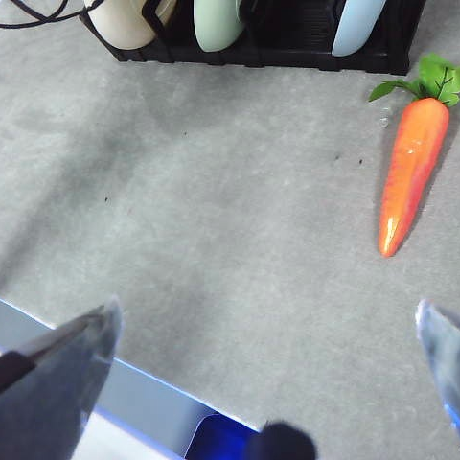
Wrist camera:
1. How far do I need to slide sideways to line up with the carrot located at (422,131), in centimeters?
12.5 cm to the right
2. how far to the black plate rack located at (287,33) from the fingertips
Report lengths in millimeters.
Approx. 443 mm
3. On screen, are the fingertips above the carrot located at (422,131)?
No
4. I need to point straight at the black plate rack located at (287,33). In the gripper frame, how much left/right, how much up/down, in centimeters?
1.8 cm to the right, 10.2 cm up
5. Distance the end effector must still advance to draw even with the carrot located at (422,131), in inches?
Approx. 9.9 in
